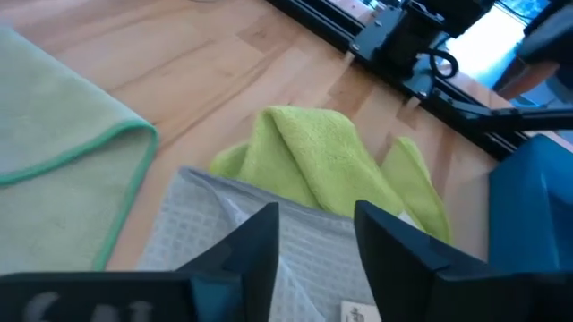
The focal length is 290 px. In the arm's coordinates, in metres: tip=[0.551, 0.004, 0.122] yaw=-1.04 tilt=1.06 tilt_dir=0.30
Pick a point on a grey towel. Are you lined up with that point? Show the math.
Grey towel: at (199, 229)
Where the gripper would land if lowered vertically: (241, 291)
Error right in the image ≈ -0.036 m
Error up in the image ≈ 0.029 m
Image right, in the arm's axes = (cos(yaw), sin(yaw)) = (cos(-1.04), sin(-1.04)) = (0.506, -0.862)
Image up, in the arm's axes = (-sin(yaw), cos(yaw)) = (0.862, 0.506)
Move = error right · image right + error up · image up = -0.036 · (0.506, -0.862) + 0.029 · (0.862, 0.506) = (0.007, 0.046) m
New position = tip + move = (0.551, 0.004) + (0.007, 0.046) = (0.558, 0.050) m
Length of the move = √(0.007² + 0.046²) = 0.047 m
Lined up (within 0.02 m)? 0.047 ≥ 0.02, so no
